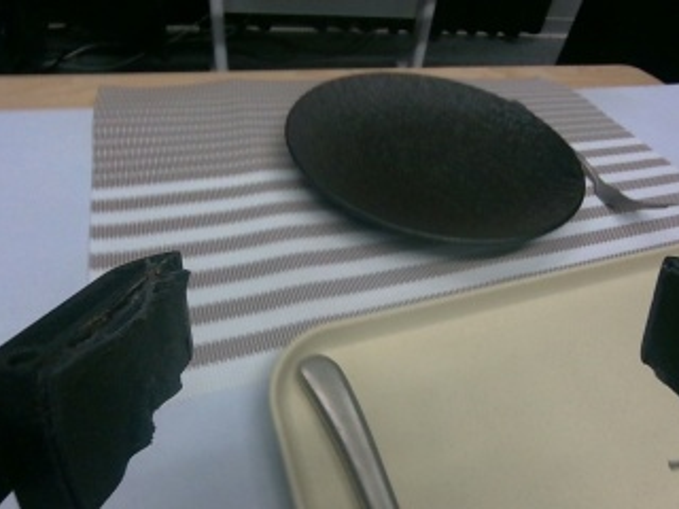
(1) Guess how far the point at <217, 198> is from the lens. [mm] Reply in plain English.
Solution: The distance between the lens and the point at <217, 198> is 287 millimeters.
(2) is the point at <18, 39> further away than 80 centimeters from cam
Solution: yes
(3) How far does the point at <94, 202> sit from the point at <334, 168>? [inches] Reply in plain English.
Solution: Between the point at <334, 168> and the point at <94, 202>, the distance is 5.5 inches.
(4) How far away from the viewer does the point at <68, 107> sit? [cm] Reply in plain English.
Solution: The point at <68, 107> lies at roughly 37.9 centimeters from the camera.
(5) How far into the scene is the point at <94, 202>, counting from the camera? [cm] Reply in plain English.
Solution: From where the picture was taken, the point at <94, 202> is about 27.4 centimeters away.
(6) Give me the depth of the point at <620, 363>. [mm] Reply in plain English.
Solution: Measured from the camera, the point at <620, 363> is 222 millimeters away.
